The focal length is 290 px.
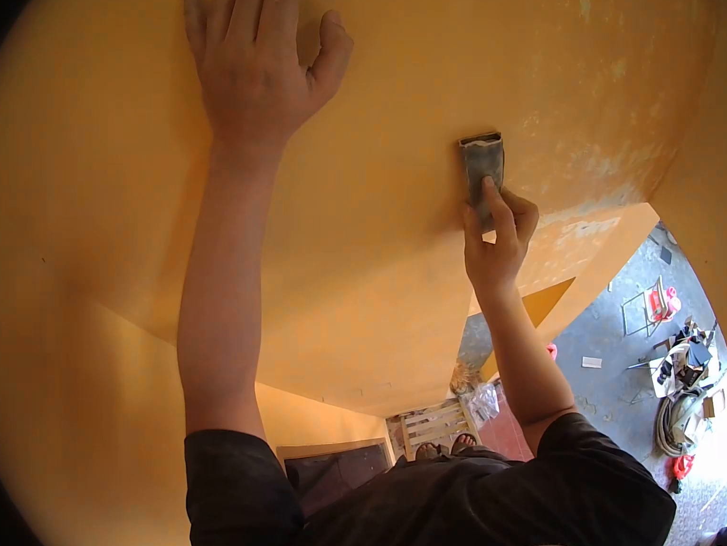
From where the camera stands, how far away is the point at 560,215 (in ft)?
1.206

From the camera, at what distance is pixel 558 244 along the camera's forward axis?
1.809 ft

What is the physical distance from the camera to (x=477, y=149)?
0.236 m

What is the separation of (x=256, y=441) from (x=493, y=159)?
360 mm

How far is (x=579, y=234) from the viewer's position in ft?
1.752

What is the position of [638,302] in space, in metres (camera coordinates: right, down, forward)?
(3.694, 0.439, 2.620)

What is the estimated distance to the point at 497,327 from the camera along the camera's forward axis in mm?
329

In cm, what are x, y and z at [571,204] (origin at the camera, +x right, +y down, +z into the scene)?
(31.1, -10.3, 34.9)

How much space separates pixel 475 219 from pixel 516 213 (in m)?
0.048

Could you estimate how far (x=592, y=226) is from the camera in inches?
20.40

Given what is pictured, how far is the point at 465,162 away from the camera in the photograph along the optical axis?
24.9 centimetres

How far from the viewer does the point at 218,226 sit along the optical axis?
213 millimetres

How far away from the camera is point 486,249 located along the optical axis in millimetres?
303

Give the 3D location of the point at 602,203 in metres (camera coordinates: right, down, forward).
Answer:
(0.400, -0.116, 0.361)
